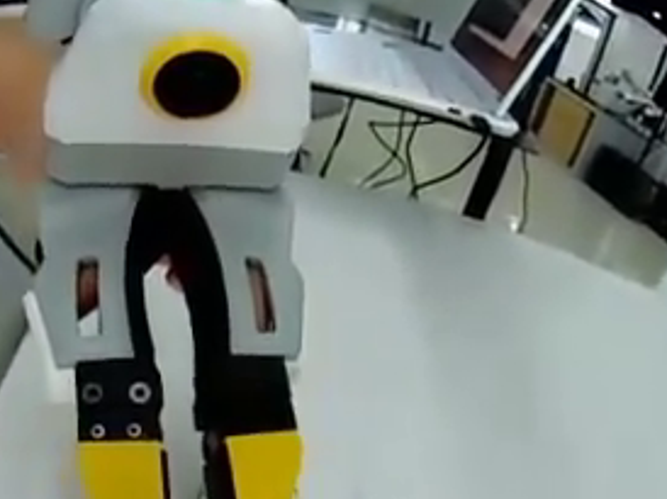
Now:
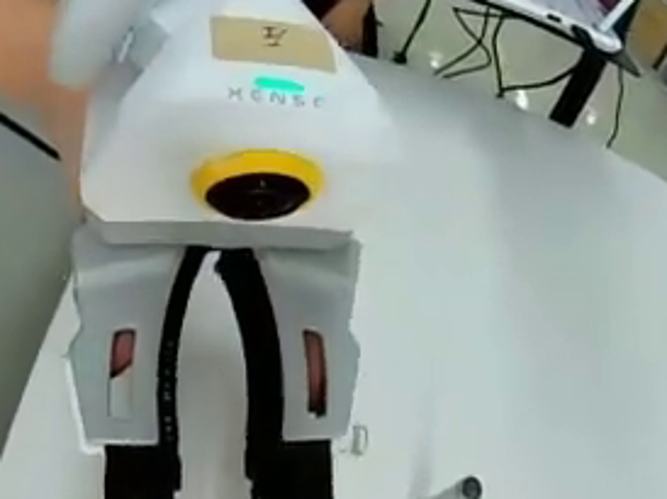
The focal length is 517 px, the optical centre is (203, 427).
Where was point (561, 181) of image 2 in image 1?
[473, 266]
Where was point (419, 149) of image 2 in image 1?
[337, 248]
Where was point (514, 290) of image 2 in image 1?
[432, 364]
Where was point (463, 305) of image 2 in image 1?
[384, 379]
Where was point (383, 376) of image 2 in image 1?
[310, 444]
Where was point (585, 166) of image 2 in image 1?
[496, 246]
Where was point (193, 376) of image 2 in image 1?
hidden
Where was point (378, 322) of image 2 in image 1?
[303, 398]
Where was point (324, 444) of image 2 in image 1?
moved
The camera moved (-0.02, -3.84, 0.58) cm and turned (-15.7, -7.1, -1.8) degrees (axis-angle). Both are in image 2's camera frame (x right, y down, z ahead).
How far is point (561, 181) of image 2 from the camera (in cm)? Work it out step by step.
Match in image 1: (473, 266)
Lens distortion: too large to triangulate
Depth by eye ≈ 36.0 cm
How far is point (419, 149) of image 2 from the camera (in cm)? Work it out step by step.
Match in image 1: (337, 248)
Lens distortion: too large to triangulate
Depth by eye ≈ 35.6 cm
